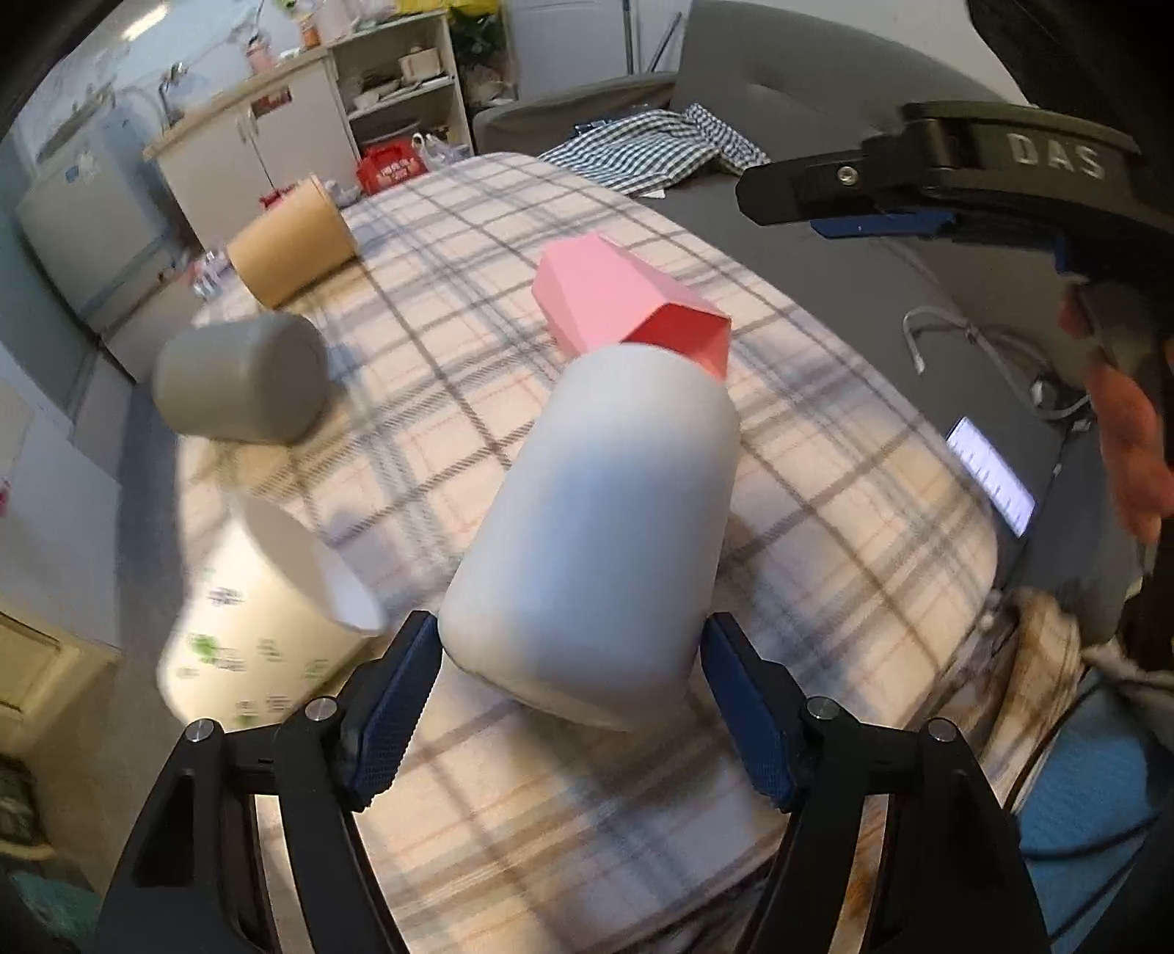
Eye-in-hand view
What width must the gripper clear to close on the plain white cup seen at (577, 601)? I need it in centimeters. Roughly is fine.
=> 6 centimeters, roughly.
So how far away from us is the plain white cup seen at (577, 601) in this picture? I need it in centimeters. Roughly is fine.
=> The depth is 9 centimeters.
